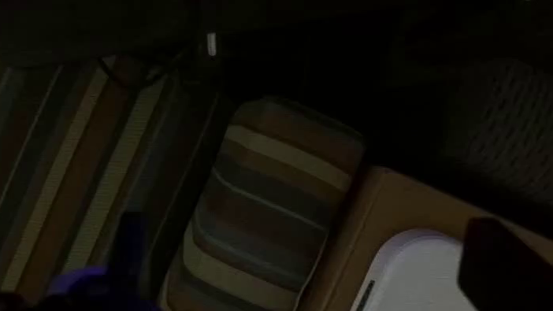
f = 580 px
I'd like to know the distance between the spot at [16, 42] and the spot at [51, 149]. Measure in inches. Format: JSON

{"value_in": 13.0}

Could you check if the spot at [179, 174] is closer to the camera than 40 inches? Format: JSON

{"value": true}

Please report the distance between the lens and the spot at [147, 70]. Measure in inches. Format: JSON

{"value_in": 30.8}

